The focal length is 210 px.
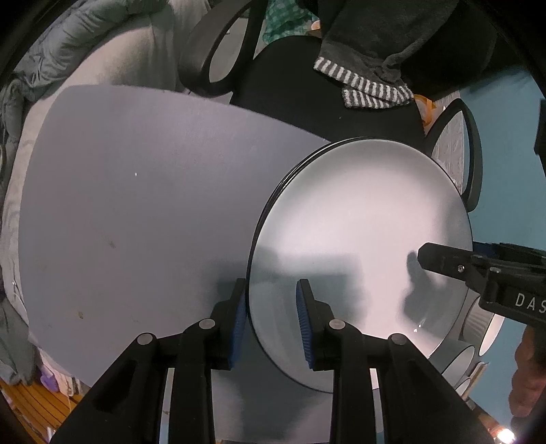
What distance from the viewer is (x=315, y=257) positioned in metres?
0.12

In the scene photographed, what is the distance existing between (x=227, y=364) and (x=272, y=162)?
0.403 ft

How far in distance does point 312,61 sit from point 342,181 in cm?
39.3

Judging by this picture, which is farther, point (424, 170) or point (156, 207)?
point (156, 207)

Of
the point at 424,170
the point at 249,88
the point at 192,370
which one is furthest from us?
the point at 249,88

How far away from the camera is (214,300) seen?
144mm

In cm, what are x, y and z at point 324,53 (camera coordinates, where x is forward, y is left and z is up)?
(31.8, -11.3, 37.4)

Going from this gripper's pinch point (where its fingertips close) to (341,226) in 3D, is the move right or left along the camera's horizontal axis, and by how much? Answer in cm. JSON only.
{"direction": "right", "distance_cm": 4.2}

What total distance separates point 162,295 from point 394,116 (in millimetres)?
518

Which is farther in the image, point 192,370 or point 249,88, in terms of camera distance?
point 249,88

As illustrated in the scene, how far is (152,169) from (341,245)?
139 millimetres

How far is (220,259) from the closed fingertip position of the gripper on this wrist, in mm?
39

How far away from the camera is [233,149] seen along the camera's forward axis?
136 mm

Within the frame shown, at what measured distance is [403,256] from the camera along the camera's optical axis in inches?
5.08

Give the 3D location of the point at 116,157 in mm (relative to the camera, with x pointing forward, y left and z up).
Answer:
(124, 121, 56)

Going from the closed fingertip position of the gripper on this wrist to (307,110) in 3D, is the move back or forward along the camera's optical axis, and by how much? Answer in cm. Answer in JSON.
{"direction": "forward", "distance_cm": 21.2}

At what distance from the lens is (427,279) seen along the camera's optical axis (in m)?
0.13

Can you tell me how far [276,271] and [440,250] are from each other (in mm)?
101

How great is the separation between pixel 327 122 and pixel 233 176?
0.30 meters

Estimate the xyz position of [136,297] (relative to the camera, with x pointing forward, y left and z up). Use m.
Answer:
(0.136, 0.107, -0.054)

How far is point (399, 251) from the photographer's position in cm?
12.8

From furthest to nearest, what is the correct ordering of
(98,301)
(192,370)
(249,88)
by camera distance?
(249,88) > (98,301) > (192,370)

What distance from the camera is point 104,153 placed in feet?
0.40

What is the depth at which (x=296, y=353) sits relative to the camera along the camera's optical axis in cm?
10.8

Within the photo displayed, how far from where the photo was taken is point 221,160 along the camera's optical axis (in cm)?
13.5

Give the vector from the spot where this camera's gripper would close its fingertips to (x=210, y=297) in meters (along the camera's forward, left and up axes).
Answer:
(0.013, 0.044, -0.015)

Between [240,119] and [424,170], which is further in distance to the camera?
[240,119]
